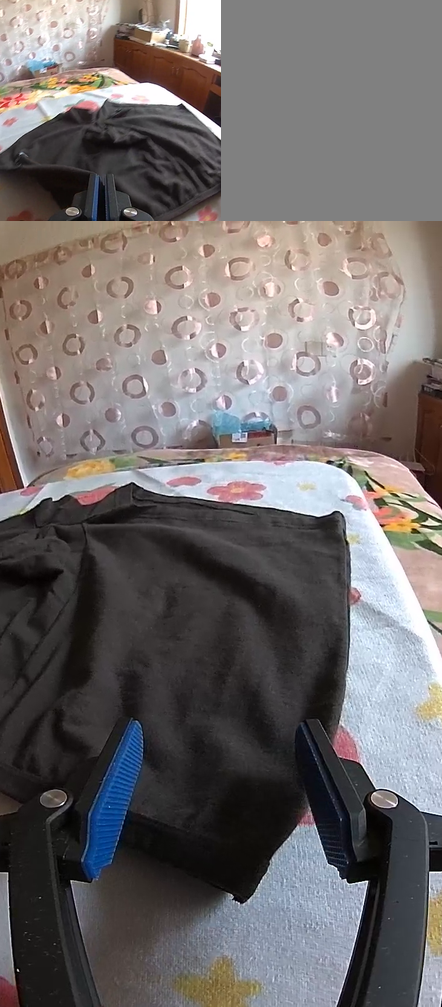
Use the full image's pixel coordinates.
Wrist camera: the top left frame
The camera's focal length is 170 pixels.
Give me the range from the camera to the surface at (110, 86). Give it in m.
~1.203 meters.
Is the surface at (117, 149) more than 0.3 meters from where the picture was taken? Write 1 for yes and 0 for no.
0
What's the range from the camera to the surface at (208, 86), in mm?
~1212 millimeters.
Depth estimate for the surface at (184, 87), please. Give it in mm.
~1437 millimeters.
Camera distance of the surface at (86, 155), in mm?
~240 millimeters.
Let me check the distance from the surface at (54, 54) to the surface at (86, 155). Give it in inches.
~75.7 inches.
